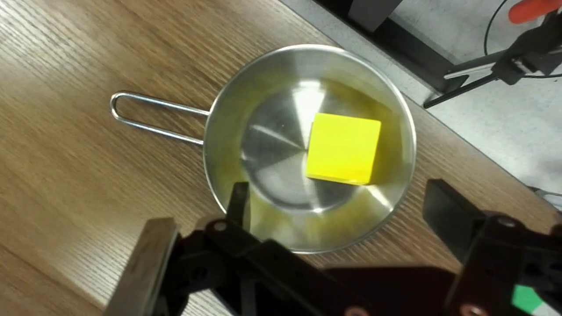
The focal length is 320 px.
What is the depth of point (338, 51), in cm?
19.7
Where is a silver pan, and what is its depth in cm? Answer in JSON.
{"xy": [277, 170], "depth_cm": 23.5}
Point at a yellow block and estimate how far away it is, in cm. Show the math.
Pixel: (344, 148)
Edge pixels: (309, 144), (375, 154)
Size in the image = sqrt((375 - 309)^2 + (154 - 144)^2) = 67 px
Real size ≈ 4.2 cm
Distance = focal length * real size / size in the image = 320 * 4.2 / 67 = 20.1 cm
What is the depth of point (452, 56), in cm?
86.7
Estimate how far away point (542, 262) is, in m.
0.11
